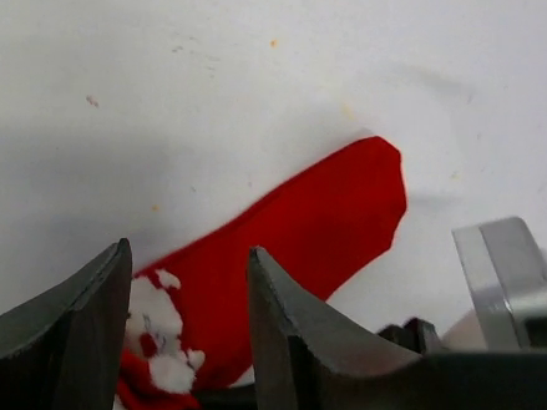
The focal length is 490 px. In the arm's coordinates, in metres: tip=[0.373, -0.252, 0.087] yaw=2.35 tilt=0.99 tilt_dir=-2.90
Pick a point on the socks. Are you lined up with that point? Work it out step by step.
Socks: at (308, 227)
Going straight down, the gripper lands at: (86, 226)
Error right in the image ≈ 0.132 m
Error up in the image ≈ -0.010 m
Image right, in the arm's axes = (cos(yaw), sin(yaw)) = (cos(2.35), sin(2.35)) = (-0.703, 0.711)
Image up, in the arm's axes = (-sin(yaw), cos(yaw)) = (-0.711, -0.703)
Move = error right × image right + error up × image up = 0.132 × (-0.703, 0.711) + (-0.010) × (-0.711, -0.703) = (-0.086, 0.101) m
New position = tip + move = (0.373, -0.252) + (-0.086, 0.101) = (0.287, -0.151) m
Distance to move = √((-0.086)² + 0.101²) = 0.133 m
Lined up (within 0.02 m)? 0.133 ≥ 0.02, so no
